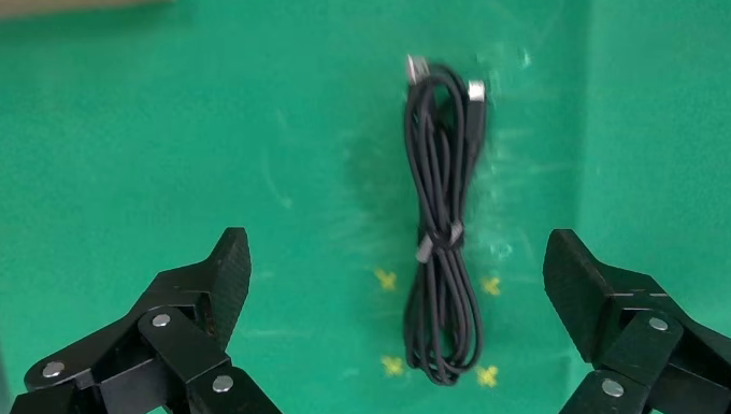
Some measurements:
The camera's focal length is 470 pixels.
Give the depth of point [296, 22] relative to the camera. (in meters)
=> roughly 0.291 meters
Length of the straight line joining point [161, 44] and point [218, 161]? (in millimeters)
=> roughly 85 millimeters
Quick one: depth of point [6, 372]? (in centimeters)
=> roughly 41.5 centimeters
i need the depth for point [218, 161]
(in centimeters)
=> roughly 32.4 centimeters
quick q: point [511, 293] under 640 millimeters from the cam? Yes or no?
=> yes
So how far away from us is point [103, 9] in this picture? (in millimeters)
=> roughly 317 millimeters
